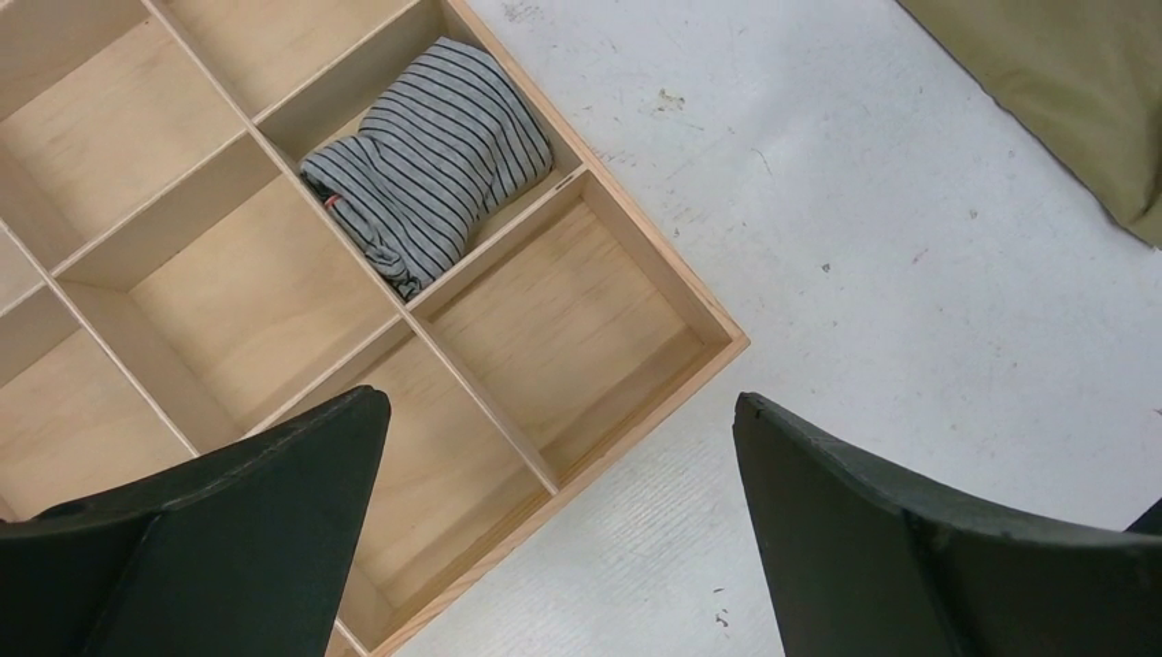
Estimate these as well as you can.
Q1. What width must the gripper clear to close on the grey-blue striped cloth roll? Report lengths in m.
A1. Approximately 0.103 meters.

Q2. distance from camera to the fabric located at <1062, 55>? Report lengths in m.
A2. Approximately 0.341 meters.

